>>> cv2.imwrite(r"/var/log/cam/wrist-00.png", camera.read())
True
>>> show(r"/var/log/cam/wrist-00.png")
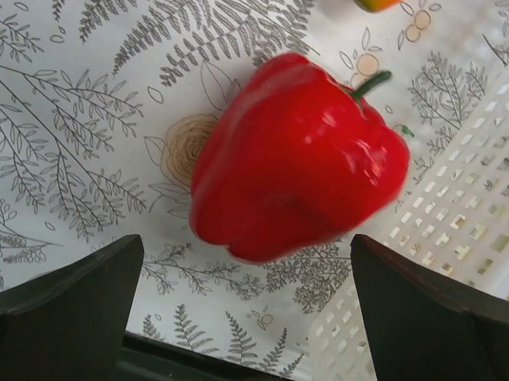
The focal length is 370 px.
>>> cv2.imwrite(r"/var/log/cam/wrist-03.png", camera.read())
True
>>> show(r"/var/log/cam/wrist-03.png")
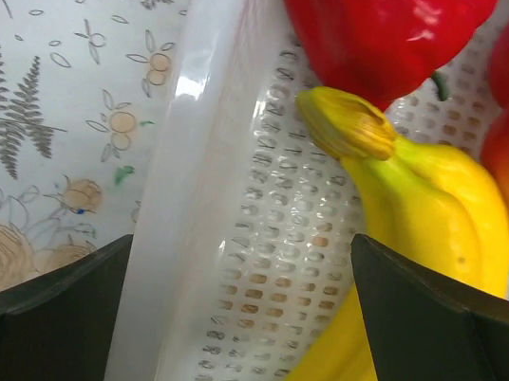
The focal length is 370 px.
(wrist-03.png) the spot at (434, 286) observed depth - 91 millimeters.
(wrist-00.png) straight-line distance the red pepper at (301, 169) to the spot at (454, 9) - 142 millimeters.
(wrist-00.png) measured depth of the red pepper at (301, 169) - 131 millimeters.
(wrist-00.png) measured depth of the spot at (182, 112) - 181 millimeters.
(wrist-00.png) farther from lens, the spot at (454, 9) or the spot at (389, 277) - The spot at (454, 9).
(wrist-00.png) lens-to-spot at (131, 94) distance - 172 millimeters.
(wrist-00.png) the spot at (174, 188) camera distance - 193 millimeters.
